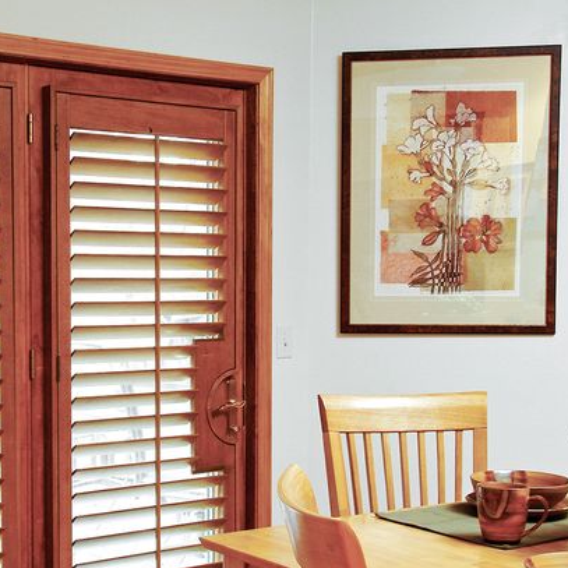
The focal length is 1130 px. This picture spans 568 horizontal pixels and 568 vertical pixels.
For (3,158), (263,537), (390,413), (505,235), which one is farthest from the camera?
(505,235)

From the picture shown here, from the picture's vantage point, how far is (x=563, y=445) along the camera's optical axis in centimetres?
397

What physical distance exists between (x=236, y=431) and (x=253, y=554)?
1747mm

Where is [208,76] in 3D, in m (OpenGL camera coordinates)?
(-0.25, 0.68, -3.71)

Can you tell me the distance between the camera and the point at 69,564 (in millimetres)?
3428

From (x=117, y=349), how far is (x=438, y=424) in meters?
1.14

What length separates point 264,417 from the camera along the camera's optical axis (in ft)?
12.6

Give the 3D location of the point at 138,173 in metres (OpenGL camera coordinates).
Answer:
(-0.46, 0.35, -3.57)

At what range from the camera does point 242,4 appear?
382 centimetres

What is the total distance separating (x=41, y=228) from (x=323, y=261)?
1.05m

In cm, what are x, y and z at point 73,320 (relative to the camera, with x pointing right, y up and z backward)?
(-65, -11, -345)

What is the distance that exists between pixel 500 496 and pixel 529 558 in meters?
0.37

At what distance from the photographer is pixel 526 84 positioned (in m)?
3.93

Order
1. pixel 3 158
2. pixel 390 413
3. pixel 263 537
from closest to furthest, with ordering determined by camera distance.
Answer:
pixel 263 537 → pixel 390 413 → pixel 3 158

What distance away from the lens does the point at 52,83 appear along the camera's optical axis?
3424 millimetres

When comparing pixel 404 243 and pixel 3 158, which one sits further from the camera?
pixel 404 243

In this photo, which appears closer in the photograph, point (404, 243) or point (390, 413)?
point (390, 413)

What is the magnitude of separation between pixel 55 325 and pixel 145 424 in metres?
0.45

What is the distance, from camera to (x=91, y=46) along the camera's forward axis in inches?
136

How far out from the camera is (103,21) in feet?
11.5

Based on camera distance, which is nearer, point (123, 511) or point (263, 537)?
point (263, 537)

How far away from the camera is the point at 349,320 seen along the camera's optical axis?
3.97 m

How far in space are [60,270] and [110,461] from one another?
0.63 meters
